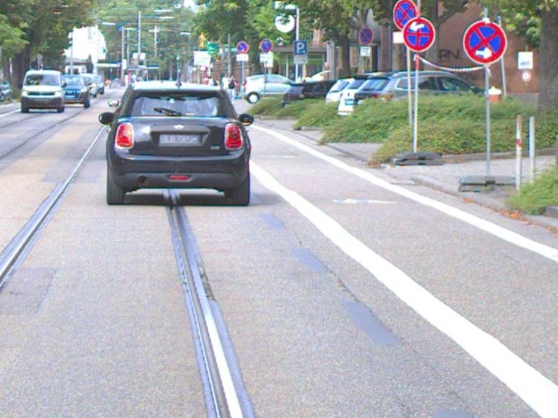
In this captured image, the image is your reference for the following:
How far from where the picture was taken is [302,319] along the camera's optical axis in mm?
17104

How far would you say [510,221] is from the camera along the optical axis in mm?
30114

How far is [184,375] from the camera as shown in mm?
13788

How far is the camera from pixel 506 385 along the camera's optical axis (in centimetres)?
1367

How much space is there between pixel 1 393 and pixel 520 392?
8.17 feet

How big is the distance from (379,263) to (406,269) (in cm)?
72

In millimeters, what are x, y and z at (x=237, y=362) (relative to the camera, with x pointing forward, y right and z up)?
(14669, -224, -817)

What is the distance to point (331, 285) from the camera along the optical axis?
2025 centimetres

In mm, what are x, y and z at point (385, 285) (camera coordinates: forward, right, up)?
(19950, 769, -556)

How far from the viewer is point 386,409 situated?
12536 mm

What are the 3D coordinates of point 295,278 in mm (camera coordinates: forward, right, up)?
(20480, 124, -520)

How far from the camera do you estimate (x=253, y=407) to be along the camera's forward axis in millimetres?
12298

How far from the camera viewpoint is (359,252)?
79.6 ft

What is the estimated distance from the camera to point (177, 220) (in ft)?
94.4
